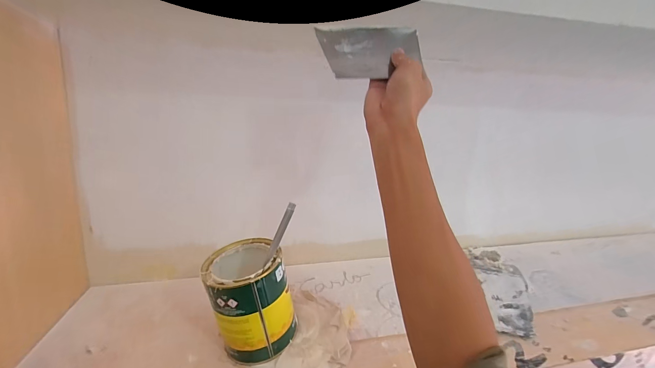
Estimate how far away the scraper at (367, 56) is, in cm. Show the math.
Opposite edges: (323, 53), (420, 53)
True size ≈ 12.5 cm
Size in the image = 420 − 323 = 97 px
Focal length ≈ 290 px
Distance from the camera = focal length × true size / size in the image = 290 × 12.5 / 97 = 37.4 cm
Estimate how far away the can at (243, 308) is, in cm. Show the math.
Opposite edges: (231, 243), (270, 360)
True size ≈ 17.3 cm
Size in the image = √((270 − 231)² + (360 − 243)²) = 123 px
Distance from the camera = focal length × true size / size in the image = 290 × 17.3 / 123 = 40.8 cm
